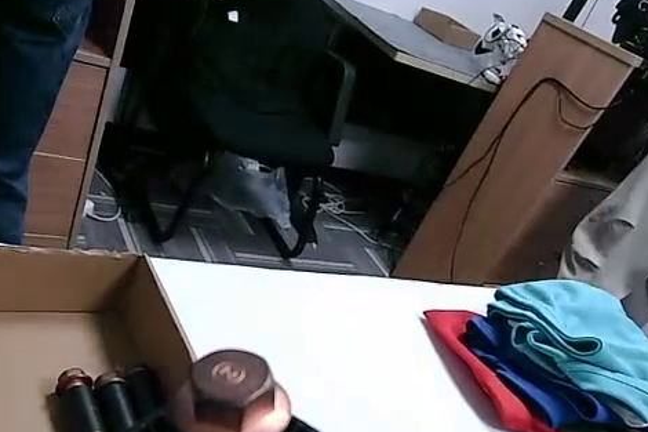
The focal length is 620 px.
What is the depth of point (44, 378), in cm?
36.2
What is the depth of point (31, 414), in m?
0.340
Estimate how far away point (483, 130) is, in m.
1.985
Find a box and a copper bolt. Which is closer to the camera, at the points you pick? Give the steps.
Box: pixel (437, 24), depth ≈ 226.4 cm
Copper bolt: pixel (232, 410), depth ≈ 11.1 cm
Depths: 11.1 < 226.4
Closer to the camera: copper bolt
